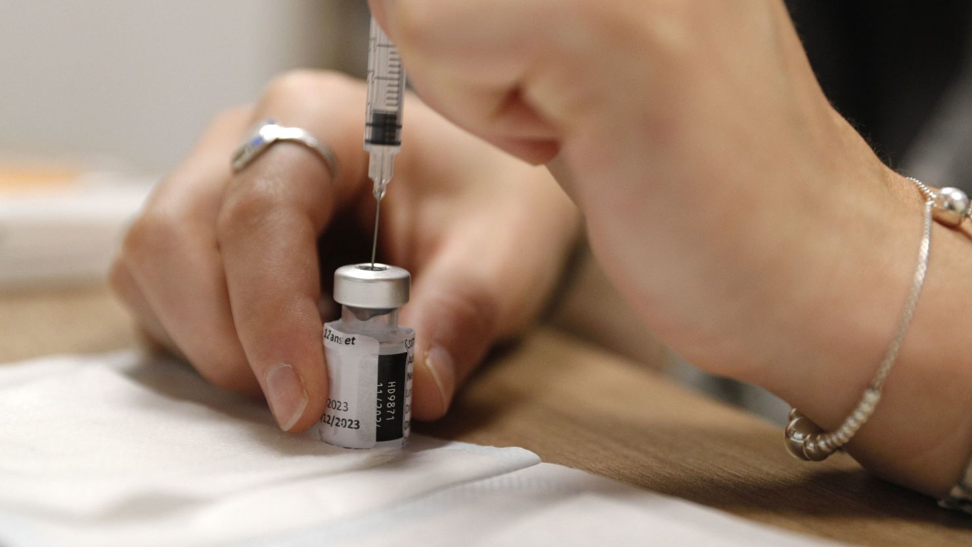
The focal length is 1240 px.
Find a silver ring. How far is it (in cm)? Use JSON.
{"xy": [277, 135], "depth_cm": 26.7}
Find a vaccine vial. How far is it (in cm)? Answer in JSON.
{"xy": [370, 360], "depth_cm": 22.1}
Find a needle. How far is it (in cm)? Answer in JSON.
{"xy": [375, 231], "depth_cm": 22.8}
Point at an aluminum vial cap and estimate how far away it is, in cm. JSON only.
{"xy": [372, 285], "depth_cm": 22.0}
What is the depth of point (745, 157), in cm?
20.3
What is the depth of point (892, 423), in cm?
21.9
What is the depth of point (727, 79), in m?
0.200
